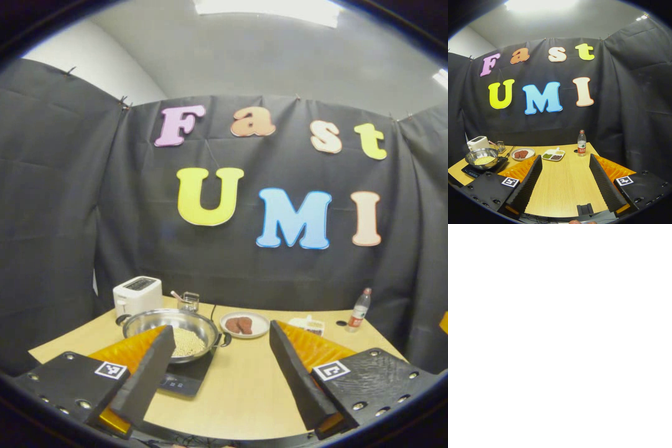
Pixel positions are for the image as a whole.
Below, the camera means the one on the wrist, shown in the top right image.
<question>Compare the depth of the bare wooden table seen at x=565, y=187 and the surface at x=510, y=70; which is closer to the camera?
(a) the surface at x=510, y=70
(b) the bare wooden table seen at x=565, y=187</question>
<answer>(b)</answer>
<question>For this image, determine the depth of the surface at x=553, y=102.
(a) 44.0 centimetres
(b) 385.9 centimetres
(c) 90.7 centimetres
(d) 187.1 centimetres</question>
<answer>(c)</answer>
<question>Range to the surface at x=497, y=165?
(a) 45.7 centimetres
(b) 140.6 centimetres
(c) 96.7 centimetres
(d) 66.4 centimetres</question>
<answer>(a)</answer>
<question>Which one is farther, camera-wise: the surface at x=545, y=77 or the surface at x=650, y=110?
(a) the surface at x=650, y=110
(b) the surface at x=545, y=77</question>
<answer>(b)</answer>
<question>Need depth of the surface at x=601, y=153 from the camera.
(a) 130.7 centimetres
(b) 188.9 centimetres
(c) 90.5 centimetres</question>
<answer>(c)</answer>
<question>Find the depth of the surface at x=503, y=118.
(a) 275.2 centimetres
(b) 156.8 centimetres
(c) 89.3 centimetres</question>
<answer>(c)</answer>
